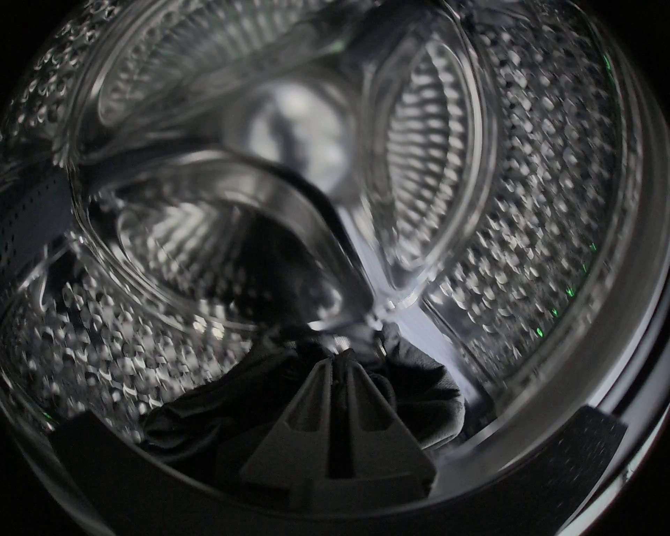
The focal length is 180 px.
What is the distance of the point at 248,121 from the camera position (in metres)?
0.101

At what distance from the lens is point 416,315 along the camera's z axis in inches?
9.86

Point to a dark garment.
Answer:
(422, 398)

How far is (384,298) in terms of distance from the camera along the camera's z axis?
247 mm

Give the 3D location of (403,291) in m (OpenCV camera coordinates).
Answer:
(0.102, 0.036, 0.259)

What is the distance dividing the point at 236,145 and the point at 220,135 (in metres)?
0.015

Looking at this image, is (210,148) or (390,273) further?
(390,273)

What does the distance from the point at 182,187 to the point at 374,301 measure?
24.9cm

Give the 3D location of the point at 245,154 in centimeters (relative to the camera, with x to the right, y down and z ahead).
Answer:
(-6.9, -8.7, 11.6)

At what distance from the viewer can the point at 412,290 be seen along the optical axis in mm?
264

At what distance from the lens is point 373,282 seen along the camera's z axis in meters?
0.222

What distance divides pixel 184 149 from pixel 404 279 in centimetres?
28.7

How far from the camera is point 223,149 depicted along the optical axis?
0.109 meters

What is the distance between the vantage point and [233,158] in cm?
11.6

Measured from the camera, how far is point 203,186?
12.0 cm
